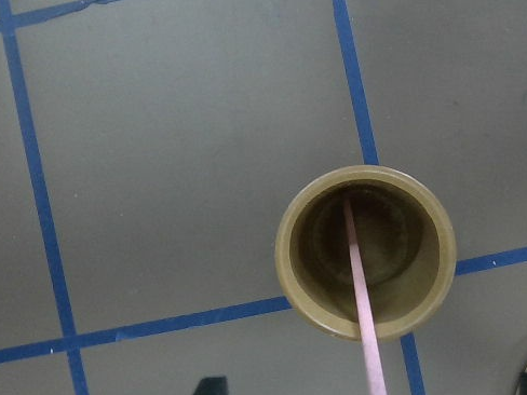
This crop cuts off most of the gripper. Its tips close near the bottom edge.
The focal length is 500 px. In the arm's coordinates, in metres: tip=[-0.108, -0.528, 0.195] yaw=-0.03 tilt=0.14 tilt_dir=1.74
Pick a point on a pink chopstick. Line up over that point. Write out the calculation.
Pink chopstick: at (366, 348)
Where the gripper would land: (366, 355)
Error right in the picture ≈ 0.000 m
Error up in the picture ≈ 0.002 m
Picture right, in the arm's axes = (cos(yaw), sin(yaw)) = (cos(-0.03), sin(-0.03)) = (1.000, -0.030)
Picture up, in the arm's axes = (-sin(yaw), cos(yaw)) = (0.030, 1.000)
Move = error right × picture right + error up × picture up = 0.000 × (1.000, -0.030) + 0.002 × (0.030, 1.000) = (0.000, 0.002) m
New position = tip + move = (-0.108, -0.528) + (0.000, 0.002) = (-0.108, -0.526) m
Distance to move = √(0.000² + 0.002²) = 0.002 m
Lined up before moving (within 0.02 m)? 0.002 < 0.02, so yes
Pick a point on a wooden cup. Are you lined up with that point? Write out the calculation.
Wooden cup: at (288, 261)
Where the gripper would land: (366, 355)
Error right in the picture ≈ -0.035 m
Error up in the picture ≈ 0.037 m
Picture right, in the arm's axes = (cos(yaw), sin(yaw)) = (cos(-0.03), sin(-0.03)) = (1.000, -0.030)
Picture up, in the arm's axes = (-sin(yaw), cos(yaw)) = (0.030, 1.000)
Move = error right × picture right + error up × picture up = -0.035 × (1.000, -0.030) + 0.037 × (0.030, 1.000) = (-0.034, 0.038) m
New position = tip + move = (-0.108, -0.528) + (-0.034, 0.038) = (-0.142, -0.490) m
Distance to move = √((-0.034)² + 0.038²) = 0.051 m
Lined up (within 0.02 m)? 0.051 ≥ 0.02, so no
